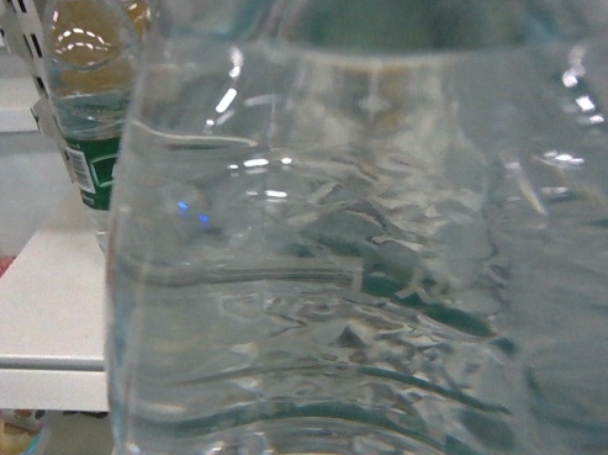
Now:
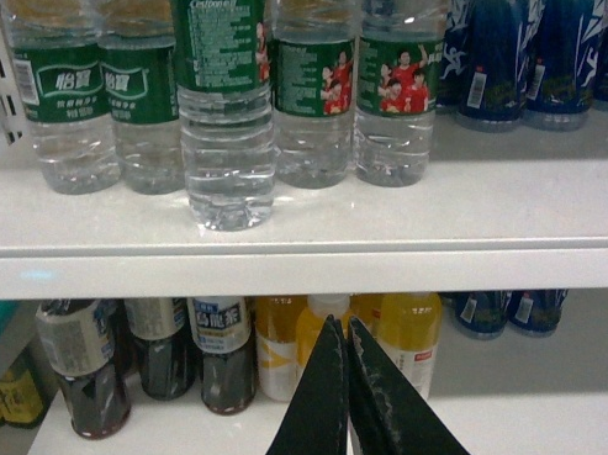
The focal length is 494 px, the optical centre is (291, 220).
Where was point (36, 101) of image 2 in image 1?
[92, 190]
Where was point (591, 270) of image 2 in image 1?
out of view
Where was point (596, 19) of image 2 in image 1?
out of view
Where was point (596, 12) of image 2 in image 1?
out of view
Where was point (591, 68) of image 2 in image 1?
out of view
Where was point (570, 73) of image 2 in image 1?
out of view
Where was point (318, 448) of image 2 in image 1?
on the gripper
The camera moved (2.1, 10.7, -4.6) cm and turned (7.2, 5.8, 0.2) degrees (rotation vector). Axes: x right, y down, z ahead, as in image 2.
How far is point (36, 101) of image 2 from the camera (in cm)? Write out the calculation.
In image 1: (92, 190)
Lens distortion: small
With the camera's turn undone = (92, 190) rotated by (-7.2, -5.8, -0.2) degrees = (31, 253)
Disparity in y = 253 - 101 = 152 px
Pixels from centre = 253 - 220 = 33 px
Depth = (focal length · move down - pixels from centre · move ahead) / disparity = (494 · 10.7 - 33 · (-4.6)) / 152 = (5285.8 - (-151.8)) / 152 = 5437.6 / 152 = 35.8 cm
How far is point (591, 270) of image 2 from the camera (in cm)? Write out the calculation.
In image 1: out of view, so can't triangulate
Depth ≈ 33.8 cm
